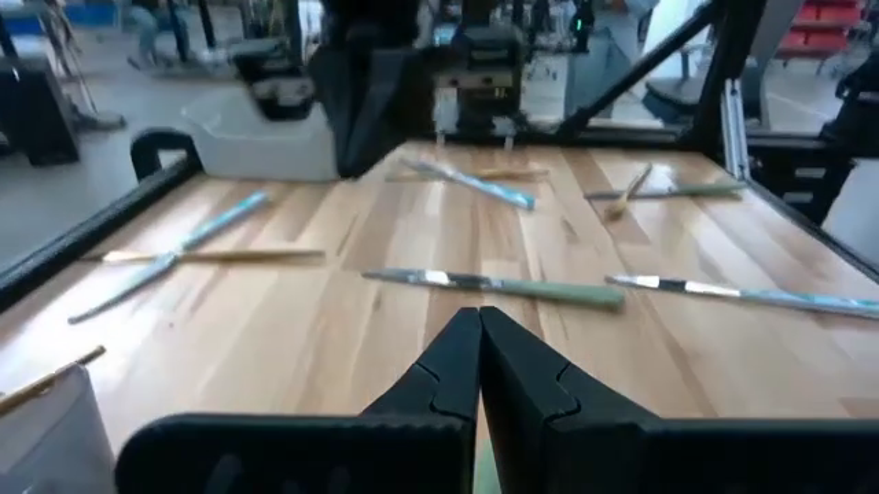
Do I correct left or right to get aligned with the pale green utensil handle at (x=578, y=294)? Tell me briefly.
Right, judging by the image.

